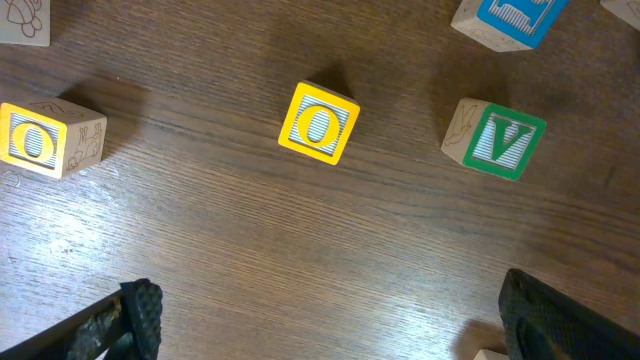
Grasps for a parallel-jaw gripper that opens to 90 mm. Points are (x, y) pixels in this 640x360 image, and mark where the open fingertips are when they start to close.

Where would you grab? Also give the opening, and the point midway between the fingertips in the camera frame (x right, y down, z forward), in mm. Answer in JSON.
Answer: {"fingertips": [[453, 174], [496, 86]], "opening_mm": 50, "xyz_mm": [81, -26, 170]}

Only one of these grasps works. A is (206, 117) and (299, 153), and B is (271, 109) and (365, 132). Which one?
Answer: B

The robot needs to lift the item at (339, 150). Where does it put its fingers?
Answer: [[272, 99], [366, 135]]

